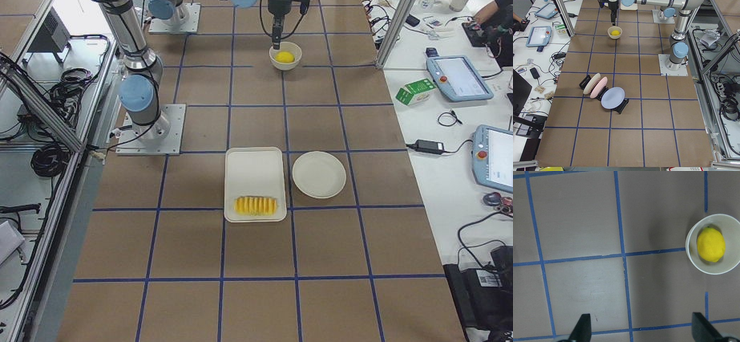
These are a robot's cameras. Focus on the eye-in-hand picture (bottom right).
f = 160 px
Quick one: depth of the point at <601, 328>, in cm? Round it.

52 cm

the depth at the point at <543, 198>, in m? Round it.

0.45 m

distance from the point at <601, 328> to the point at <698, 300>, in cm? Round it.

31 cm

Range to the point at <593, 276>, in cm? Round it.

49 cm

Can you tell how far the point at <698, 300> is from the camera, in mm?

504 mm

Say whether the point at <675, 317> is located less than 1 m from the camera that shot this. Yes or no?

yes

